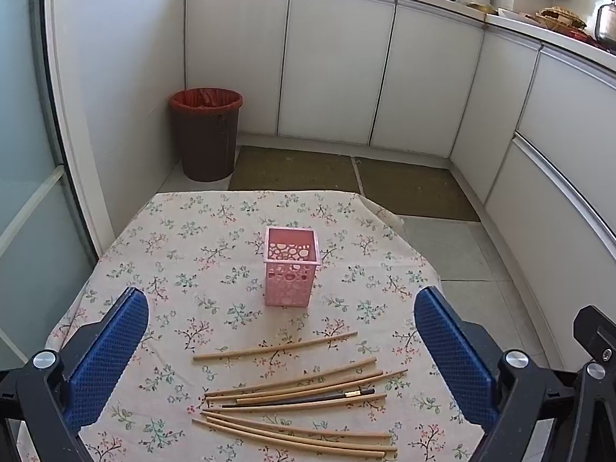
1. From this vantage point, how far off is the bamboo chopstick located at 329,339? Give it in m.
0.443
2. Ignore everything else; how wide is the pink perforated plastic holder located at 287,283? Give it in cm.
6.8
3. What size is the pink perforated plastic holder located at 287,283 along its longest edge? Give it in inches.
4.7
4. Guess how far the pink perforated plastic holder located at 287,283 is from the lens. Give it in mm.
457
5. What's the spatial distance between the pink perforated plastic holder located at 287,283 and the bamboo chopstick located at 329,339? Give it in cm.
10.3
